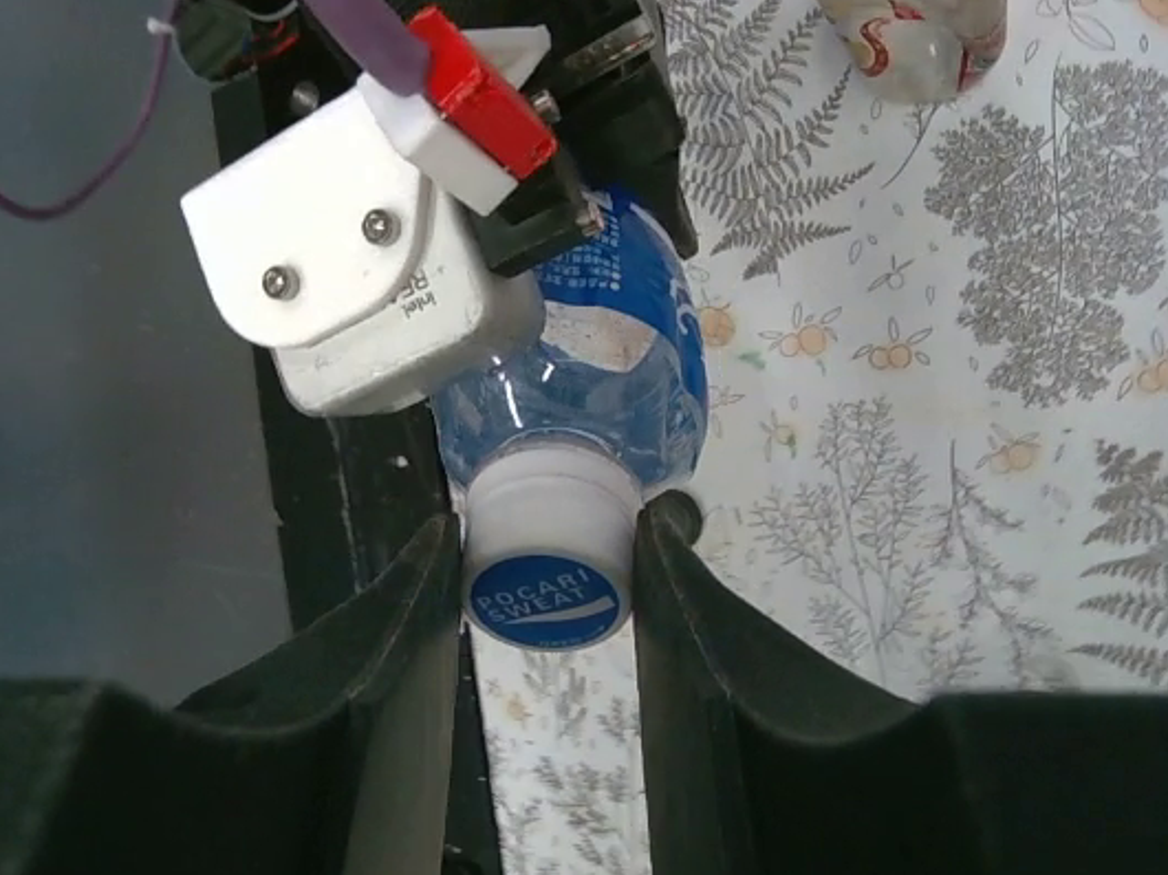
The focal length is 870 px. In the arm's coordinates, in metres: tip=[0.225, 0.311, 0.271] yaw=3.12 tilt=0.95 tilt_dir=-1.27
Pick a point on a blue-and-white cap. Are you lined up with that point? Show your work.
Blue-and-white cap: pixel (545, 571)
Where the gripper would land, going straight down: (552, 533)
Gap right in the picture ≈ 0.005 m
Gap up in the picture ≈ -0.005 m
Picture right, in the arm's axes = (cos(yaw), sin(yaw)) = (cos(3.12), sin(3.12)) = (-1.000, 0.022)
Picture up, in the arm's axes = (-sin(yaw), cos(yaw)) = (-0.022, -1.000)
Move = gap right · picture right + gap up · picture up = 0.005 · (-1.000, 0.022) + (-0.005) · (-0.022, -1.000) = (-0.005, 0.005) m
Target = tip + move = (0.225, 0.311) + (-0.005, 0.005) = (0.220, 0.316) m
Distance to move = √((-0.005)² + 0.005²) = 0.007 m
Lined up (within 0.02 m)? 0.007 < 0.02, so yes
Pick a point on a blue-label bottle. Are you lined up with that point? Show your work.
Blue-label bottle: pixel (593, 358)
Where the gripper would land, going straight down: (552, 533)
Gap right in the picture ≈ 0.004 m
Gap up in the picture ≈ 0.031 m
Picture right, in the arm's axes = (cos(yaw), sin(yaw)) = (cos(3.12), sin(3.12)) = (-1.000, 0.022)
Picture up, in the arm's axes = (-sin(yaw), cos(yaw)) = (-0.022, -1.000)
Move = gap right · picture right + gap up · picture up = 0.004 · (-1.000, 0.022) + 0.031 · (-0.022, -1.000) = (-0.005, -0.031) m
Target = tip + move = (0.225, 0.311) + (-0.005, -0.031) = (0.220, 0.280) m
Distance to move = √((-0.005)² + (-0.031)²) = 0.031 m
Lined up (within 0.02 m)? 0.031 ≥ 0.02, so no
